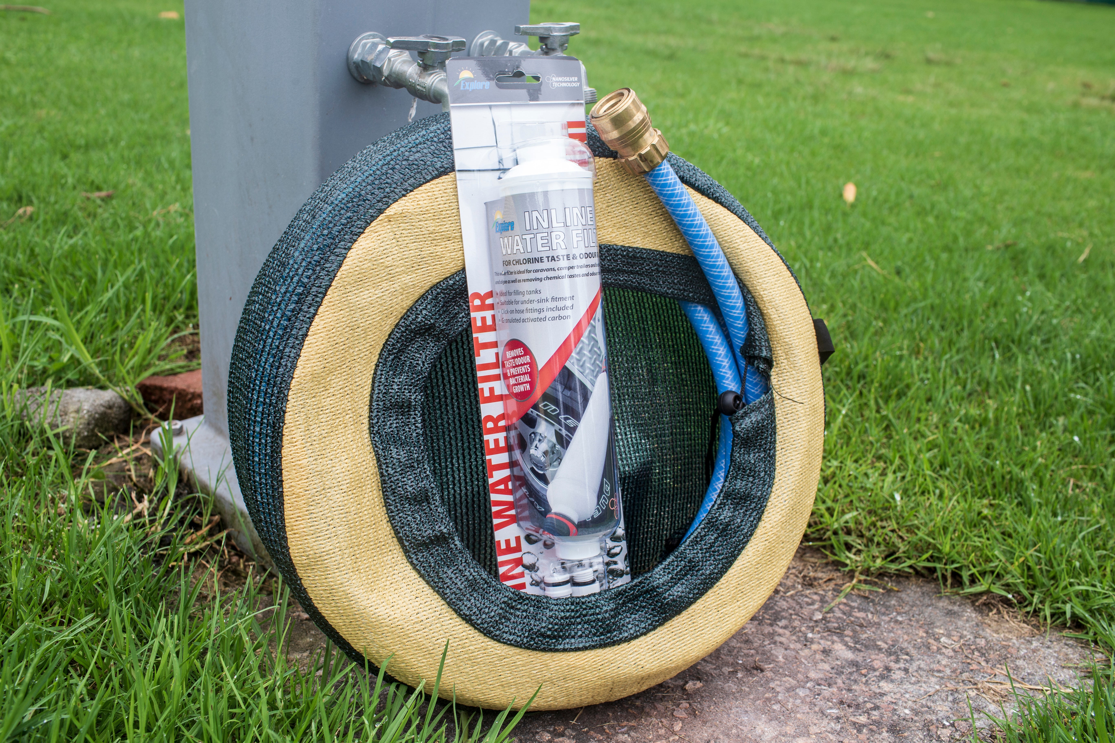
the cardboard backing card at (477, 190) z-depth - 67.6 centimetres
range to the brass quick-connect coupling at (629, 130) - 67.5 centimetres
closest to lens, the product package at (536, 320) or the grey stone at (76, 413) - The product package
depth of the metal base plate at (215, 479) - 90.2 centimetres
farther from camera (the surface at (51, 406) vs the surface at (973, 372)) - The surface at (973, 372)
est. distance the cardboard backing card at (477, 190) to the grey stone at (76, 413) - 49.8 centimetres
